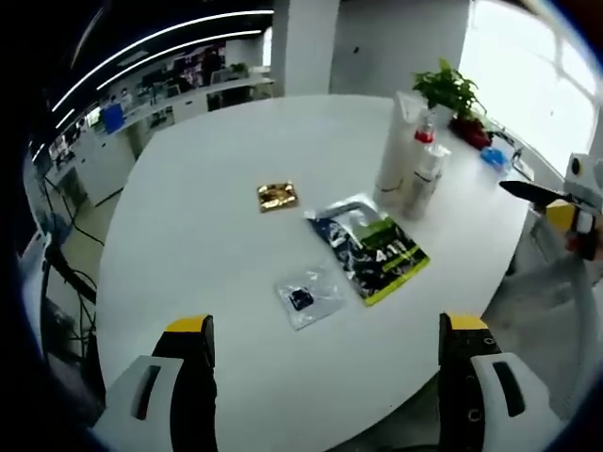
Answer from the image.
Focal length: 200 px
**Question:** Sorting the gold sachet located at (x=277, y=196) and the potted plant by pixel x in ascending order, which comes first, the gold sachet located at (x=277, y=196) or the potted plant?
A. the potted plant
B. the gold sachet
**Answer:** B

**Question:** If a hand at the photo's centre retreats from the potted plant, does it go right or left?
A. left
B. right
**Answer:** A

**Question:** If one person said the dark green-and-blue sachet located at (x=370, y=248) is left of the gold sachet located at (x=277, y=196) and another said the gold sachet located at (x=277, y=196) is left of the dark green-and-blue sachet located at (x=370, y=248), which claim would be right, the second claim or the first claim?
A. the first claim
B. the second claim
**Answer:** B

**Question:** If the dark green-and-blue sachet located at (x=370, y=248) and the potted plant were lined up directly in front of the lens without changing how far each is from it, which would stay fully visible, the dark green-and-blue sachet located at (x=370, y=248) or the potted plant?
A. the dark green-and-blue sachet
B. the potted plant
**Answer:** A

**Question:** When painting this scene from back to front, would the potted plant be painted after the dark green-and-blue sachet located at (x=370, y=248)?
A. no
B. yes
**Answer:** A

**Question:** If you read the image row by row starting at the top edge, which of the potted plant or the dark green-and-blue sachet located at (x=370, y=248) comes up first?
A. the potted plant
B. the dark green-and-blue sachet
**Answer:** A

